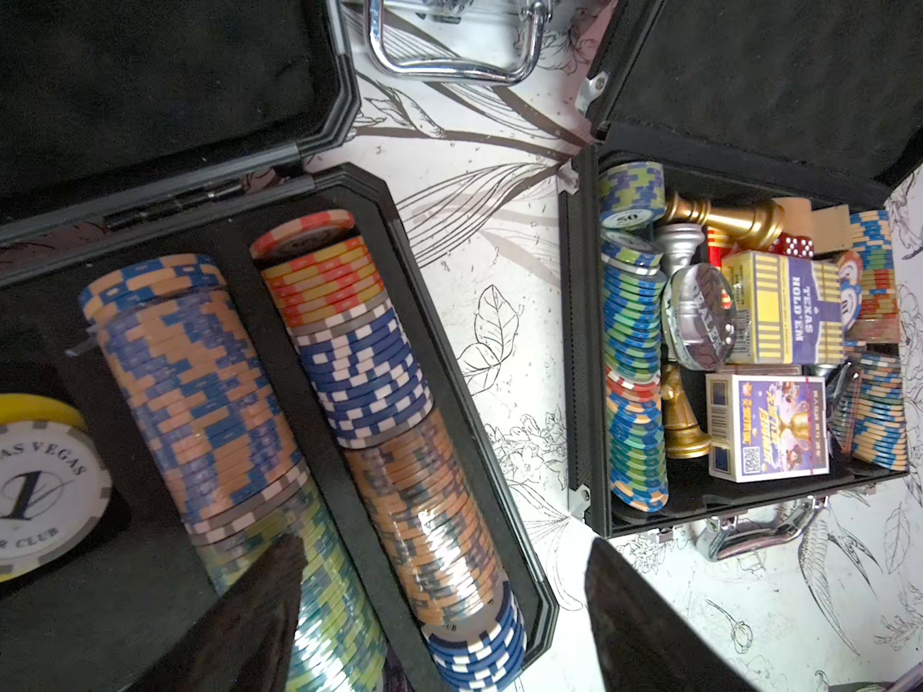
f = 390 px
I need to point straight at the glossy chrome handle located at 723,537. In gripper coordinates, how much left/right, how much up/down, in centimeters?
17.9 right, then 13.2 down
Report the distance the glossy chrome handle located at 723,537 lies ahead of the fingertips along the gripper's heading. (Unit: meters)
0.107
